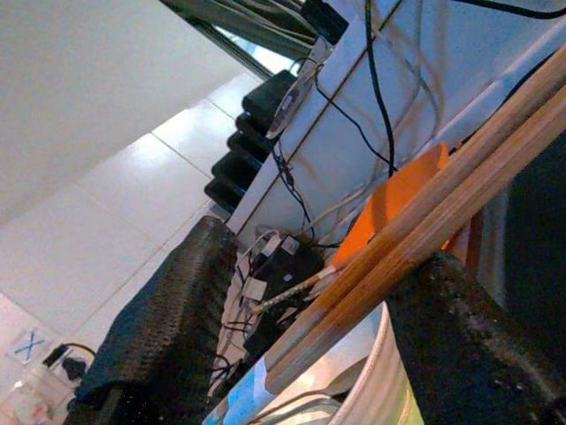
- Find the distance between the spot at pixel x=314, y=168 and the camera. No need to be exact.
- 660 millimeters
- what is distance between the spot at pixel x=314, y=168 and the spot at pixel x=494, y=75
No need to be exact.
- 315 millimeters
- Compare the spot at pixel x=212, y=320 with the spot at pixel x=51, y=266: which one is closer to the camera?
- the spot at pixel x=212, y=320
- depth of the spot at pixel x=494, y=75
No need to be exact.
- 439 millimeters
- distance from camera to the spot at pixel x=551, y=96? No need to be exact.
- 67 millimeters
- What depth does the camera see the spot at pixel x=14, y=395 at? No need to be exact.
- 611 millimeters
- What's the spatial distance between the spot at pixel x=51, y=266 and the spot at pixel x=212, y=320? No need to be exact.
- 843 millimeters
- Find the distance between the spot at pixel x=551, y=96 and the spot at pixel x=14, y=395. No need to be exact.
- 823 millimeters
